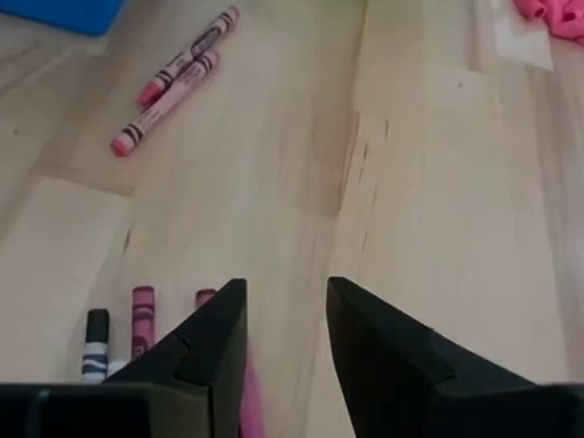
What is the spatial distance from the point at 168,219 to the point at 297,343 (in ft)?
0.25

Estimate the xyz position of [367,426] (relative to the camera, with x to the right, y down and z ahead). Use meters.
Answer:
(0.014, 0.039, 0.081)

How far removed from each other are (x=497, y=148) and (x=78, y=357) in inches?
9.36

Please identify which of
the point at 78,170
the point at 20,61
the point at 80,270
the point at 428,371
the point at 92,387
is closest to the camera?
the point at 92,387

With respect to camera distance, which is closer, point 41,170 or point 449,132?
point 41,170

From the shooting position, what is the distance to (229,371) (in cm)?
7.4

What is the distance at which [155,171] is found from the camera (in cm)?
19.3

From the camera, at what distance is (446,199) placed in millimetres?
227

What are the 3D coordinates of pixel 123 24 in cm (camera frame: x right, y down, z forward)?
(-9.6, -11.1, 23.5)

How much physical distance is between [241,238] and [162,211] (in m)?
0.04

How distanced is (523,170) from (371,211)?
0.333ft

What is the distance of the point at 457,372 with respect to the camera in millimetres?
63

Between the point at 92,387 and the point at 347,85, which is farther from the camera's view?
the point at 347,85

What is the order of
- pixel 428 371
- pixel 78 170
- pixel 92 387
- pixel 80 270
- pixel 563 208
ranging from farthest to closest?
1. pixel 563 208
2. pixel 78 170
3. pixel 80 270
4. pixel 428 371
5. pixel 92 387

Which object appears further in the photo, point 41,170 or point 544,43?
point 544,43

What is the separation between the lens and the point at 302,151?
0.721 ft

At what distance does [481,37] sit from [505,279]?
183 mm

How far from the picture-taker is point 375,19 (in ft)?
0.95

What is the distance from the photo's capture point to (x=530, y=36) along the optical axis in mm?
321

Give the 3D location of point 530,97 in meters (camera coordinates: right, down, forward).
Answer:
(0.150, -0.077, 0.285)

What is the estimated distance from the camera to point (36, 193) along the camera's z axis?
0.570 feet

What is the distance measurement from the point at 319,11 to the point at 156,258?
0.20 m

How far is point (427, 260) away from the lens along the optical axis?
206mm
